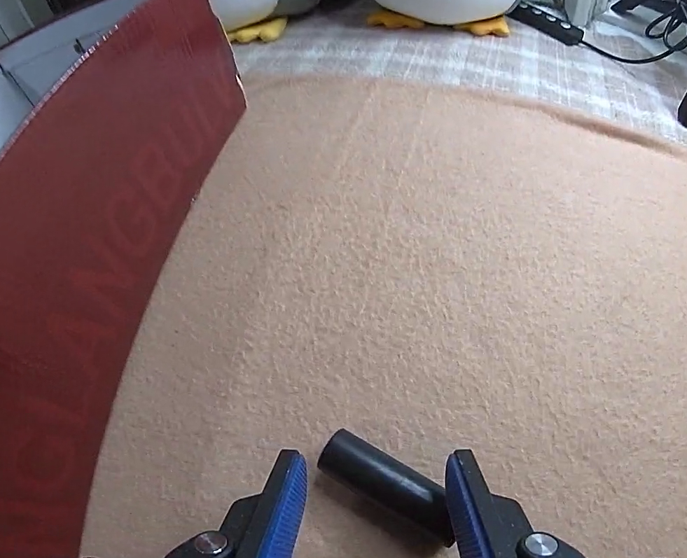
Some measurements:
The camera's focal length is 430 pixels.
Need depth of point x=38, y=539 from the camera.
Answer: 114 mm.
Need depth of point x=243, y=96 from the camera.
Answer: 240 mm.
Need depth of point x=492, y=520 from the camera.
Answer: 76 mm.
